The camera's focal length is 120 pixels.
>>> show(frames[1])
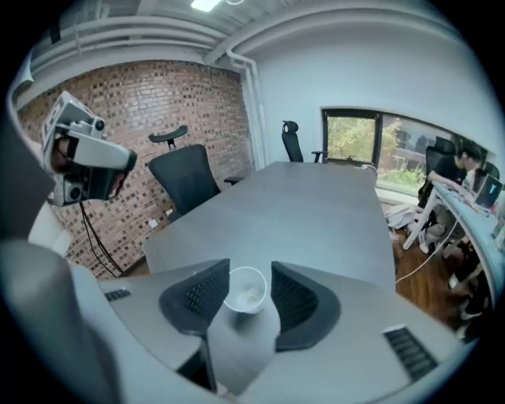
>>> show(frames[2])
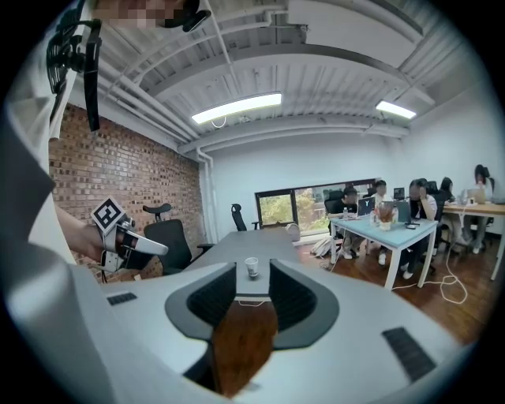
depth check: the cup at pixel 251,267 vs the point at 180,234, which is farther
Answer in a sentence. That would be the point at 180,234.
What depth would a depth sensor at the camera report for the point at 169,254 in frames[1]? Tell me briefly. About 13.6 in from the camera.
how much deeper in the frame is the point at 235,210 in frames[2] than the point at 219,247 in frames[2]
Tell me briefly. Roughly 39.8 in farther from the camera.
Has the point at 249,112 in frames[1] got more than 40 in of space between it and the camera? Yes
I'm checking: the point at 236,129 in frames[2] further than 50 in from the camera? Yes
